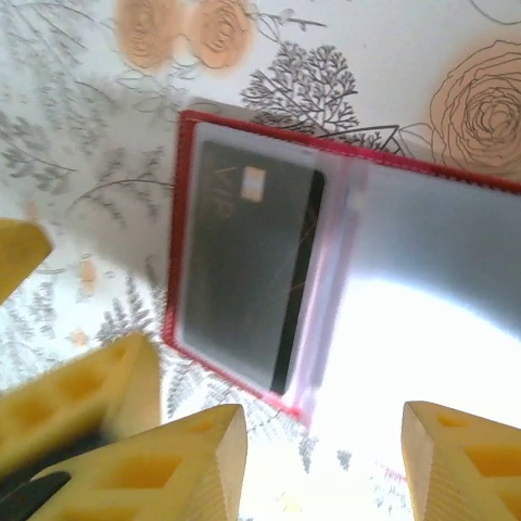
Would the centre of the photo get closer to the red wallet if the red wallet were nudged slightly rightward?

no

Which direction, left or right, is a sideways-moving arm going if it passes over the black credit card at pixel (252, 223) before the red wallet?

right

